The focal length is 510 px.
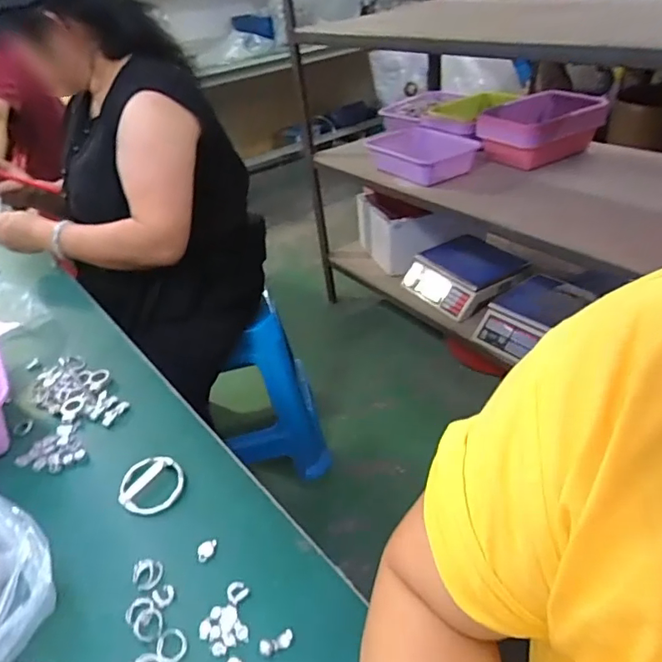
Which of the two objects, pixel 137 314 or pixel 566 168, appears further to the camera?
pixel 566 168

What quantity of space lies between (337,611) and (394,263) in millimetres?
1344

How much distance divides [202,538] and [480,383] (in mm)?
1178

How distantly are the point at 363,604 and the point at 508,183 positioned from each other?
3.545 ft

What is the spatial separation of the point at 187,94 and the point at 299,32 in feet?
1.681

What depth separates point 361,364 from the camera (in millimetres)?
1632

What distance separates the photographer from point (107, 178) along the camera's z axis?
91.5 cm

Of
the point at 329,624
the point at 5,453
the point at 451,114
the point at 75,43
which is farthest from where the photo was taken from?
the point at 451,114

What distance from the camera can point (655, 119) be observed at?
4.918ft

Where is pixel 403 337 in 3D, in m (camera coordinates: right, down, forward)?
(0.236, 0.020, 1.677)

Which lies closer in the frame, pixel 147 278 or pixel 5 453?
pixel 5 453

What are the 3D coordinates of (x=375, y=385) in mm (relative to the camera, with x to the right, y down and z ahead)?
(135, 166, 1557)

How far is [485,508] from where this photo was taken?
0.242 m

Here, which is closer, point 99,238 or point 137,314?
point 99,238

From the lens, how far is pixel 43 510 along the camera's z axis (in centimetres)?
48.7

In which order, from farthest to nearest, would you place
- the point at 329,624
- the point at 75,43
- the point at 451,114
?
the point at 451,114 → the point at 75,43 → the point at 329,624

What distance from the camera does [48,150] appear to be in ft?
5.726

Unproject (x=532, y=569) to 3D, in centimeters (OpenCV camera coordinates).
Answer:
(8.6, 10.2, 22.0)

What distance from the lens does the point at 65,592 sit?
42.3 centimetres

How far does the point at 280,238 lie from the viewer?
7.506 ft

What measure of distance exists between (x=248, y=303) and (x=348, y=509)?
557 millimetres

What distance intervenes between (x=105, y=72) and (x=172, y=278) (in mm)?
375

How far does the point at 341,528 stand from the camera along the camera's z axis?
1232mm
